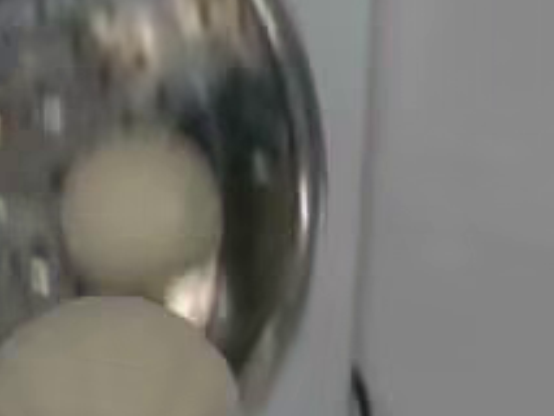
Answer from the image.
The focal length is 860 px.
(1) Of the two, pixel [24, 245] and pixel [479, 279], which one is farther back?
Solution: Pixel [479, 279]
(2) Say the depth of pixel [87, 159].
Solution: 14.7 in
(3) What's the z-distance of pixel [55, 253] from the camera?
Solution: 14.8 in
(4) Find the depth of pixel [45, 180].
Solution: 15.0 in
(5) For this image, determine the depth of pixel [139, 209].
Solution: 13.8 in
